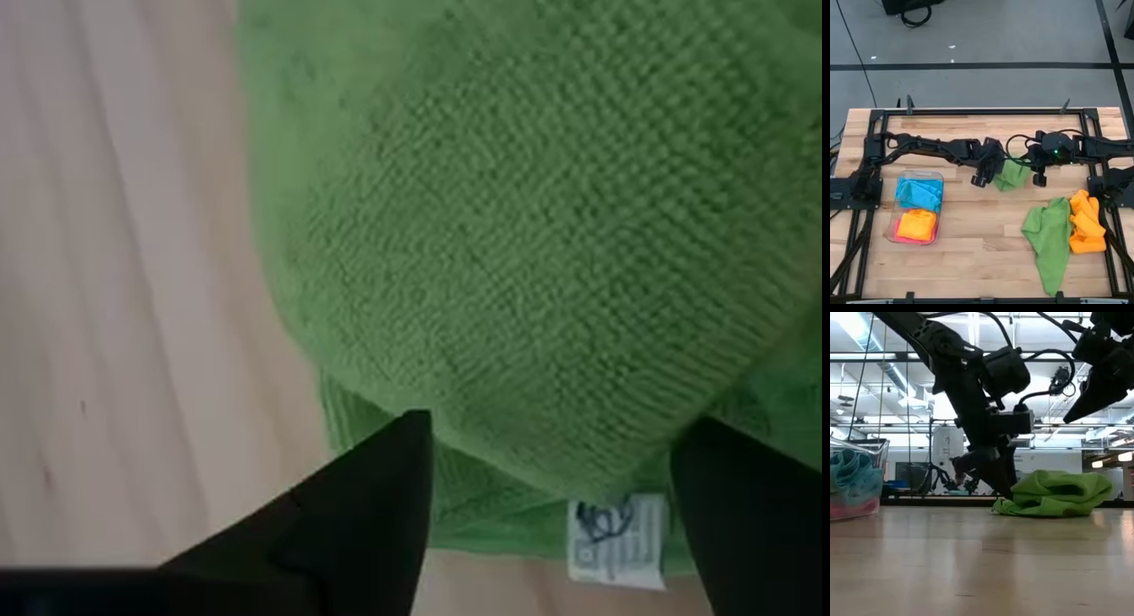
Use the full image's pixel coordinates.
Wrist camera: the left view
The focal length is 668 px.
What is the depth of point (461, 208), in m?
0.098
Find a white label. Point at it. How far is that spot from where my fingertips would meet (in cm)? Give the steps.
Where the fingertips would meet: pixel (568, 449), depth ≈ 11.0 cm
White label: pixel (619, 539), depth ≈ 12.1 cm
Ahead = object depth − fingertip depth = 12.1 − 11.0 = 1.1 cm
Right of the fingertips ≈ 1.0 cm
Down from the fingertips ≈ 1.9 cm
Total distance = √(ahead² + right² + down²) = √(1.1² + 1.0² + 1.9²) = 2.4 cm
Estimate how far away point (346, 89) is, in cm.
9.8
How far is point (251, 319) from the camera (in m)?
0.175
